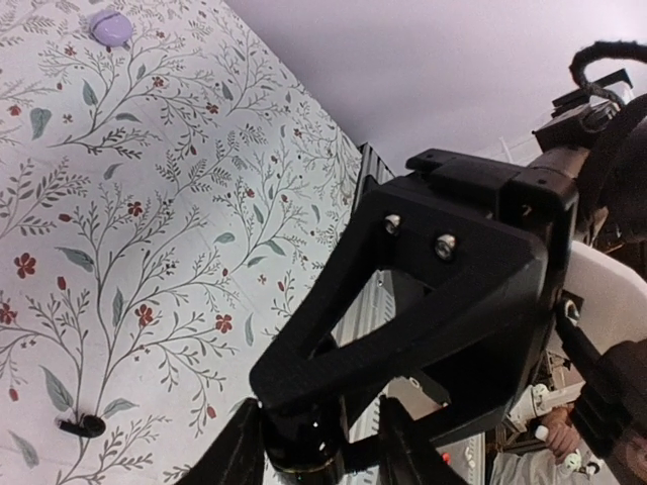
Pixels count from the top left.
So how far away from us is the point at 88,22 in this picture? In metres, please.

0.265

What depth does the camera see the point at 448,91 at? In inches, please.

24.1

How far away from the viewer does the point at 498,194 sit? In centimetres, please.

9.1

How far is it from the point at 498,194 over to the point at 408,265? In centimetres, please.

3.5

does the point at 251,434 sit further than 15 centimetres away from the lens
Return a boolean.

False

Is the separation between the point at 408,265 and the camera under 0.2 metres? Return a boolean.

True

